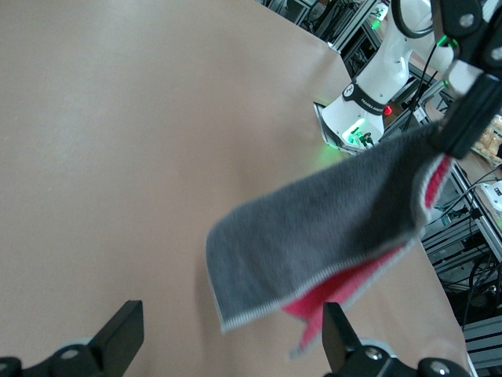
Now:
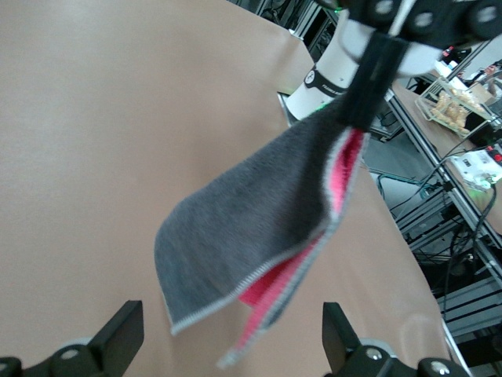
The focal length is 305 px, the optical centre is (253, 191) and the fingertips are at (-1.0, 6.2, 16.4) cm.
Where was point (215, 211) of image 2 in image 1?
[284, 217]
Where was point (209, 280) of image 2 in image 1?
[267, 281]
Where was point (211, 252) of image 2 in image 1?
[274, 255]
